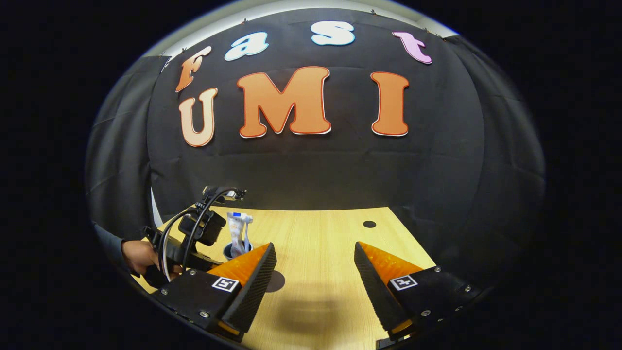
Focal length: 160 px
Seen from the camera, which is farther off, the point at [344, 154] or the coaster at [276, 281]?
point at [344, 154]
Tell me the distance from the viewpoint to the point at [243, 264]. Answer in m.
0.098
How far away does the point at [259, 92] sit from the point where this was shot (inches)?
19.1
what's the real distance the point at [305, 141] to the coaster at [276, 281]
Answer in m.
0.519
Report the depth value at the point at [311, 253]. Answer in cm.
41.0
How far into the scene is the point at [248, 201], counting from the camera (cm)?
70.2
